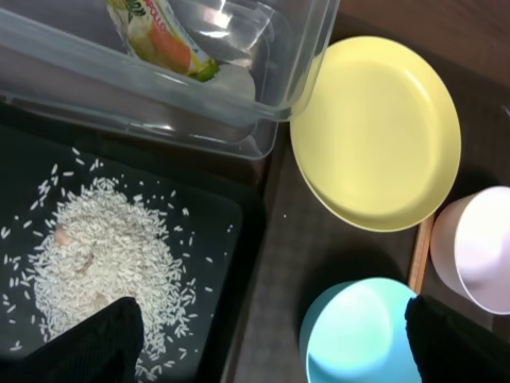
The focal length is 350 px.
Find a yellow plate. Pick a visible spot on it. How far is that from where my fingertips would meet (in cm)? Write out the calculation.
Where the fingertips would meet: at (269, 314), depth: about 9.5 cm
Yellow plate: at (377, 134), depth: about 34.4 cm
Ahead = object depth - fingertip depth = 34.4 - 9.5 = 24.9 cm
Right of the fingertips: about 10.6 cm
Down from the fingertips: about -9.1 cm
Distance = sqrt(ahead^2 + right^2 + down^2) = sqrt(24.9^2 + 10.6^2 + (-9.1)^2) = 28.6 cm
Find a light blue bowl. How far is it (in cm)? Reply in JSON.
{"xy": [356, 351], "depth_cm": 32.1}
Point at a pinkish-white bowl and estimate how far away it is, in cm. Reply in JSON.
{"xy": [490, 253], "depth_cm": 36.7}
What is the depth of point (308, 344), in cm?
26.7
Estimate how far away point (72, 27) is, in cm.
26.8
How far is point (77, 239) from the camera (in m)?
0.257
